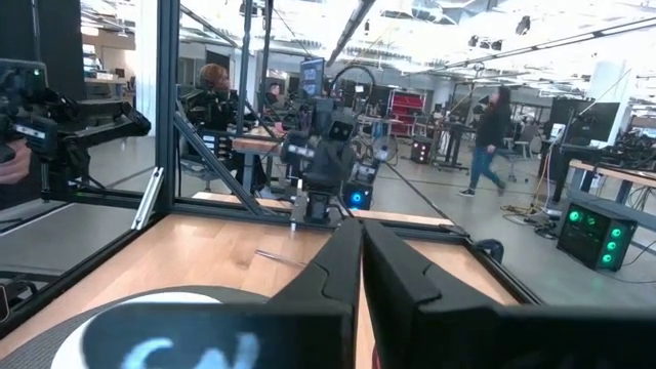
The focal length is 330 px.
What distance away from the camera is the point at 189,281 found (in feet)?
1.754

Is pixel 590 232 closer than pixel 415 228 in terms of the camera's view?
No

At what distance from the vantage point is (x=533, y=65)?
441.1 centimetres

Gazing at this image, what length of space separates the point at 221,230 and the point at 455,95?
15.185 feet

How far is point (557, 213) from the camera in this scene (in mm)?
3502

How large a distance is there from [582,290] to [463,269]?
2.320 meters

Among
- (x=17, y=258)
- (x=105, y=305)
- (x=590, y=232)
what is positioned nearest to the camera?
(x=105, y=305)

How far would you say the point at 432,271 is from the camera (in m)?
0.070

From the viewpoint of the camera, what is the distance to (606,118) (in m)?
3.154

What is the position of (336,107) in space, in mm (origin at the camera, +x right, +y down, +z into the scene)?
(19, -150, 655)

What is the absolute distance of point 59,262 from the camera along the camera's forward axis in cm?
204.0

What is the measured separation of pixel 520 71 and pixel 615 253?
280.0cm

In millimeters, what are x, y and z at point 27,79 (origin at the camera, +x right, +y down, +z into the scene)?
(-606, -209, 661)

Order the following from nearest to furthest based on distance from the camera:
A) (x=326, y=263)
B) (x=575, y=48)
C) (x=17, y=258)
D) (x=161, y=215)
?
(x=326, y=263), (x=161, y=215), (x=17, y=258), (x=575, y=48)

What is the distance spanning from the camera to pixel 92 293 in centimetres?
47.7

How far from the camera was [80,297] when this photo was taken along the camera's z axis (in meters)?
0.467

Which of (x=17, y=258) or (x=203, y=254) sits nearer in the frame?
(x=203, y=254)

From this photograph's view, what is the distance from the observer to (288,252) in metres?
0.659

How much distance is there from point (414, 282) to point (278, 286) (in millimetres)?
511

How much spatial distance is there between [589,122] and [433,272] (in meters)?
4.145

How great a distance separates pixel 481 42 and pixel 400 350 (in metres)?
5.157

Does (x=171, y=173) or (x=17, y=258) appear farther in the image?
(x=17, y=258)

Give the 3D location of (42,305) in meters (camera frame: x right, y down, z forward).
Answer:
(-0.379, 0.164, 0.436)
